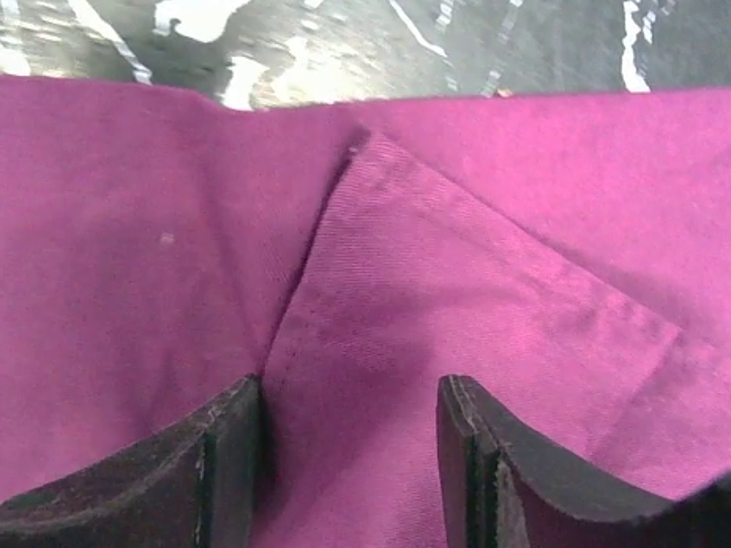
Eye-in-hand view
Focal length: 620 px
Question: The spot at <158, 356> or the spot at <673, 405>, which one's closer?
Answer: Measured from the camera, the closer of the spot at <673, 405> and the spot at <158, 356> is the spot at <158, 356>.

Question: Give me the range from the camera to the spot at <340, 261>. (Unit: centimetres)
Answer: The z-distance from the camera to the spot at <340, 261> is 15.3 cm.

Question: Which one is less deep in the scene, the spot at <430, 90> or the spot at <30, 158>?
Answer: In this photo, of the spot at <430, 90> and the spot at <30, 158>, the one closer to the camera is the spot at <30, 158>.

